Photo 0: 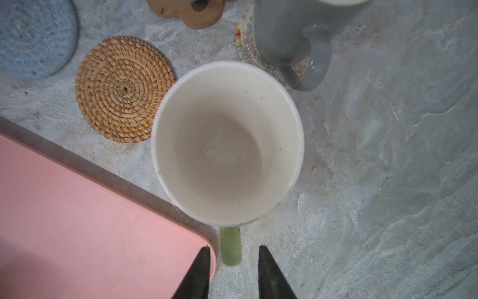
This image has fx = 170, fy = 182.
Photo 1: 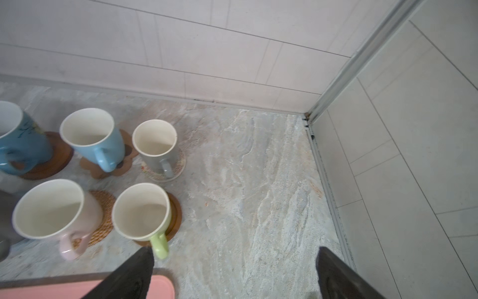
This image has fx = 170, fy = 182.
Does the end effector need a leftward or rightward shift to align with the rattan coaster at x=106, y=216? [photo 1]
left
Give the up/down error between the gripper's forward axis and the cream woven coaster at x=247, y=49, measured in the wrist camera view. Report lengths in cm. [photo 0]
up by 10.8 centimeters
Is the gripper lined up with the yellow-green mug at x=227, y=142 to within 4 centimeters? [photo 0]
yes
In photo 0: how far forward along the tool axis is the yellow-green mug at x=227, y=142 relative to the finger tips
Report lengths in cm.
approximately 11.8 centimeters
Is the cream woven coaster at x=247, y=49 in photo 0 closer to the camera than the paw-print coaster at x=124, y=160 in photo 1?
yes
